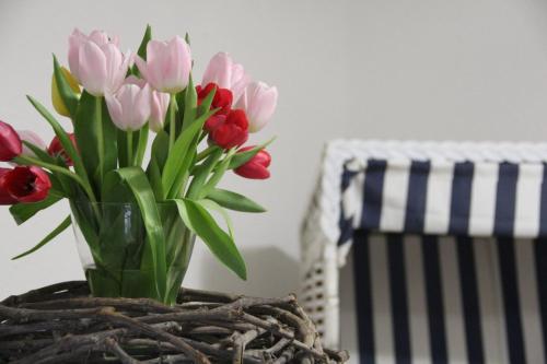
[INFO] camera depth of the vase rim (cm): 119.2
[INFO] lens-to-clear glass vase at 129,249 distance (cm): 119.9
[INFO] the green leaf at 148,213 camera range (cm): 116.5
